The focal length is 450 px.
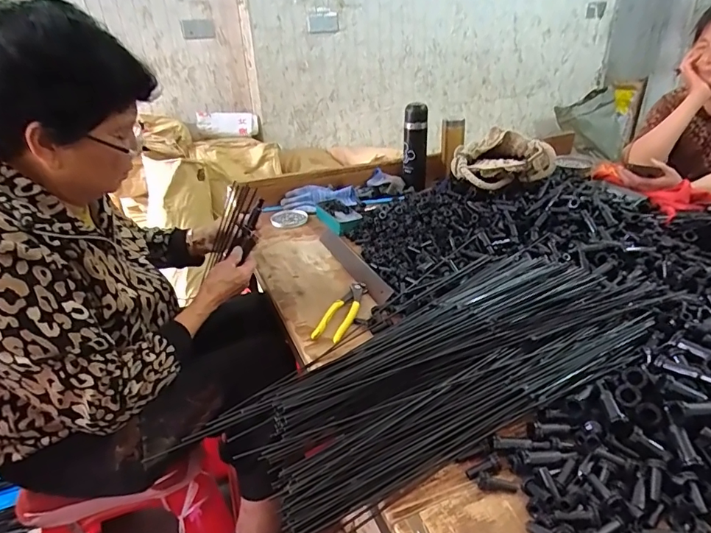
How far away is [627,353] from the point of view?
0.578m

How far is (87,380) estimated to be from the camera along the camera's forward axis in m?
0.605

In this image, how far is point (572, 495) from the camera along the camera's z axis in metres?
0.440

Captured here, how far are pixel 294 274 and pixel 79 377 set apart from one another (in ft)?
1.307

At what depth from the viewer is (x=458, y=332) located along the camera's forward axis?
627mm

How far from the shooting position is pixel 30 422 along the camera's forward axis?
64.9 centimetres

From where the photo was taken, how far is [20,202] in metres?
0.576

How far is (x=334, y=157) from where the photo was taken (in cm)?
259.2

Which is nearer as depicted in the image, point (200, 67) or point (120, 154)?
point (120, 154)

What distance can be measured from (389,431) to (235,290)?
0.415 meters

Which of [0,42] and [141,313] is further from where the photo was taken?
[141,313]

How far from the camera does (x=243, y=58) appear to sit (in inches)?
102.55

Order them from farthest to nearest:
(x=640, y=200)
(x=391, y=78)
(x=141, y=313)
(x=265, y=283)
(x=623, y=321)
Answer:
(x=391, y=78) → (x=640, y=200) → (x=265, y=283) → (x=141, y=313) → (x=623, y=321)

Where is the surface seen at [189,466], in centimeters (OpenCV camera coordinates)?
(-31.1, 37.4, 84.5)

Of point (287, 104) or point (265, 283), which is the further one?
point (287, 104)

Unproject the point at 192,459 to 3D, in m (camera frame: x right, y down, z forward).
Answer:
(-0.309, 0.366, 0.855)

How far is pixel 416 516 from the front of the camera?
0.450 metres

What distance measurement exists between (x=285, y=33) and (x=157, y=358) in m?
2.244

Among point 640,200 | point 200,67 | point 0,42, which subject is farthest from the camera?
point 200,67

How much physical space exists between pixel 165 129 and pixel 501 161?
1.556 metres

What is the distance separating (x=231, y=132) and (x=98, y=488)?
2.044m

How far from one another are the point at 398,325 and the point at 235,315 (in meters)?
0.366

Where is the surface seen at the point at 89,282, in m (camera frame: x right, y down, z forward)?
(-0.376, 0.022, 0.639)
